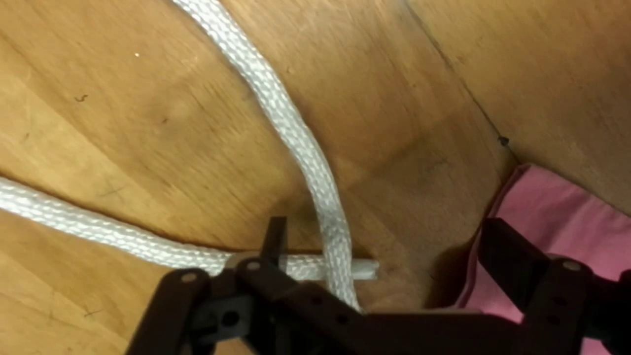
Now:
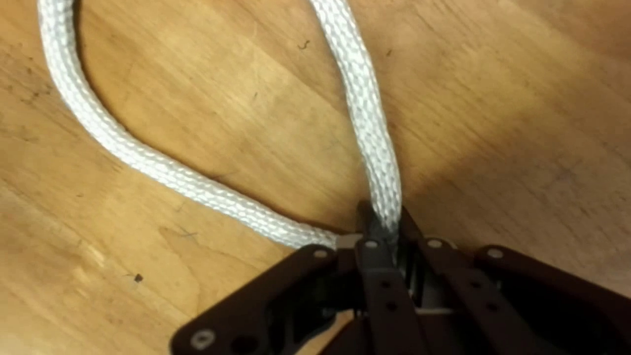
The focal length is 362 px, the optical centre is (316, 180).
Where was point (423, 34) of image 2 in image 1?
[195, 111]
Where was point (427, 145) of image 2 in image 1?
[197, 204]
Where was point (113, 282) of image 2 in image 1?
out of view
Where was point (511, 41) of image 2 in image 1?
[267, 131]
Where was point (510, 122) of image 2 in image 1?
[266, 194]
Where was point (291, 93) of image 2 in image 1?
[66, 139]
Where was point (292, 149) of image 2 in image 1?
[65, 192]
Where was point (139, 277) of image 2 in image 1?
out of view
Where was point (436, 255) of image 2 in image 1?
on the gripper
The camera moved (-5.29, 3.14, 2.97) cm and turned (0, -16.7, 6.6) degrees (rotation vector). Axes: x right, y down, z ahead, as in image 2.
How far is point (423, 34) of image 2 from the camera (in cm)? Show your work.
In image 1: (195, 111)
Lens distortion: small
Corrected for the turn = (195, 111) rotated by (0, 16.7, -6.6) degrees = (298, 122)
Parallax in x = 298 - 423 = -125 px
Pixels from centre = 298 - 316 = -18 px
Depth = (focal length * move right - pixels from centre * move ahead) / parallax = (362 * (-5.29) - (-18) * 2.97) / (-125) = (-1914.98 - (-53.46)) / (-125) = -1861.52 / (-125) = 14.9 cm
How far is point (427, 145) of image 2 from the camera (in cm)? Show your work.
In image 1: (197, 204)
Lens distortion: small
Corrected for the turn = (197, 204) rotated by (0, 16.7, -6.6) degrees = (310, 210)
Parallax in x = 310 - 427 = -117 px
Pixels from centre = 310 - 316 = -6 px
Depth = (focal length * move right - pixels from centre * move ahead) / parallax = (362 * (-5.29) - (-6) * 2.97) / (-117) = (-1914.98 - (-17.82)) / (-117) = -1897.16 / (-117) = 16.2 cm
